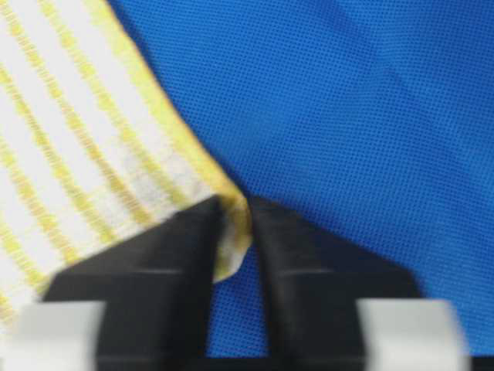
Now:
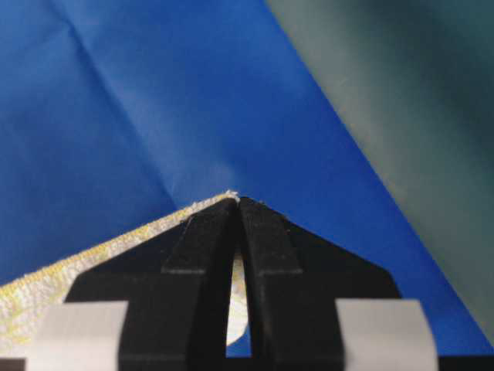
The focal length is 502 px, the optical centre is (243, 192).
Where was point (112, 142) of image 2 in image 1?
out of view
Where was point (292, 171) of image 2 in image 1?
out of view
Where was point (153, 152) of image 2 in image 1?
out of view
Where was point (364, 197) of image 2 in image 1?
out of view
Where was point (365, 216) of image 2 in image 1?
out of view
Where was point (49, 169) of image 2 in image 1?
out of view
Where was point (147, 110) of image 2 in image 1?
out of view
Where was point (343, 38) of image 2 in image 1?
out of view
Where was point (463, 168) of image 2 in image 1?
out of view
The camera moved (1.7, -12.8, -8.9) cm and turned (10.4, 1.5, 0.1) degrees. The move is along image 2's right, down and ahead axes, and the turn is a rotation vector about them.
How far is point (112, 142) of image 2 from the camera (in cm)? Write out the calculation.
Match in image 1: out of view, so can't triangulate
Depth ≈ 33.1 cm
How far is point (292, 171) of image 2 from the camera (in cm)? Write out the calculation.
Match in image 1: out of view, so can't triangulate
Depth ≈ 32.8 cm
